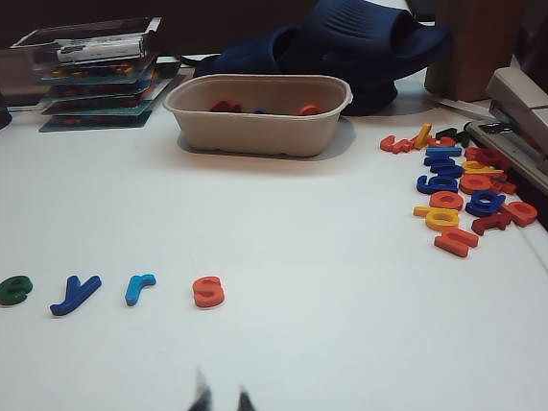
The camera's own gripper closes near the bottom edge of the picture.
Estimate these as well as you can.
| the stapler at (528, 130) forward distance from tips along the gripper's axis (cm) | 30.5 |
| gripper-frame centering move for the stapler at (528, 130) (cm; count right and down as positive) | 22.8, 4.2 |
